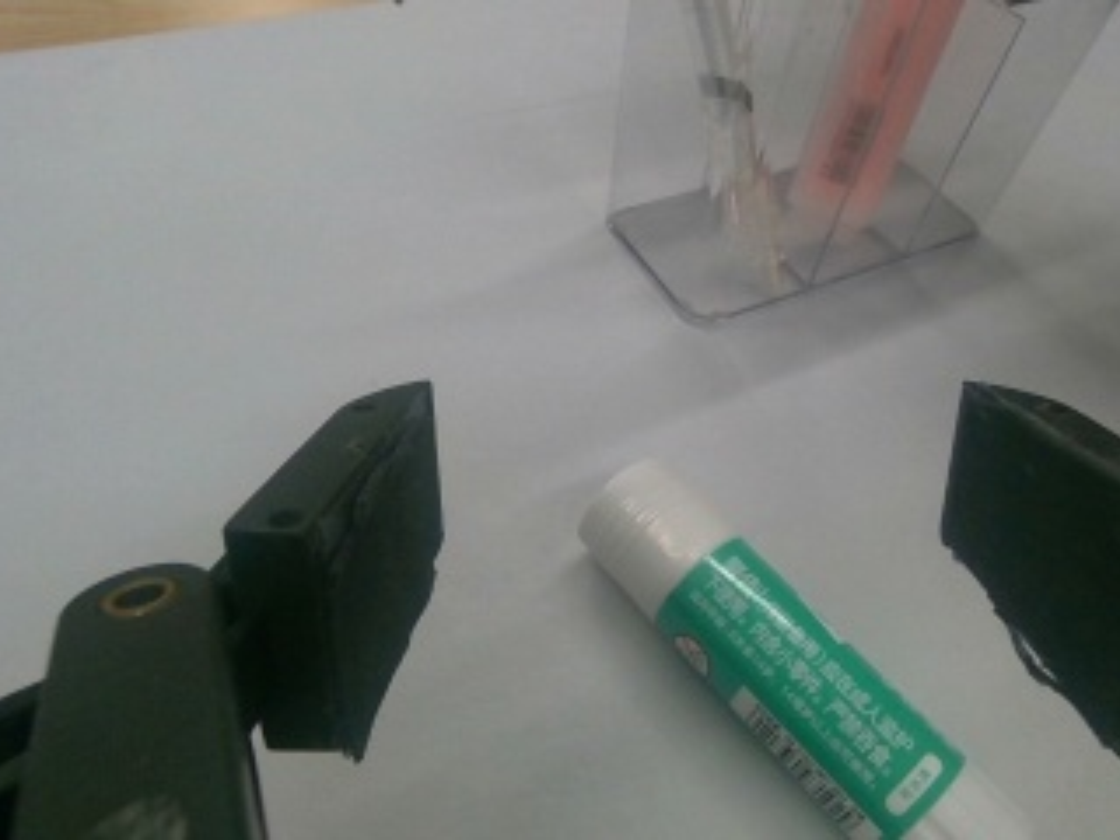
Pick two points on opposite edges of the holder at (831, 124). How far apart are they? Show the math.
True size ≈ 13.0 cm
Opposite edges: (617, 161), (1020, 161)
Size in the image = 1020 − 617 = 403 px
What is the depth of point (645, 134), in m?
0.222
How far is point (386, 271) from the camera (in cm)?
23.1
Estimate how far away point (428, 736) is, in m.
0.148
